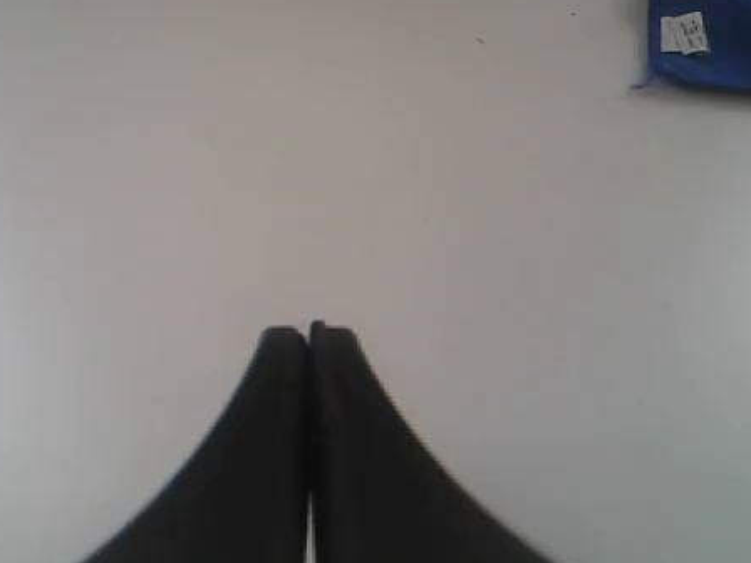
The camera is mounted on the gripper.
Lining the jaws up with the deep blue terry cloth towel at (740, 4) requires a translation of 8 in right and 0 in up.
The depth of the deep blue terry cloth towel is 15 in.
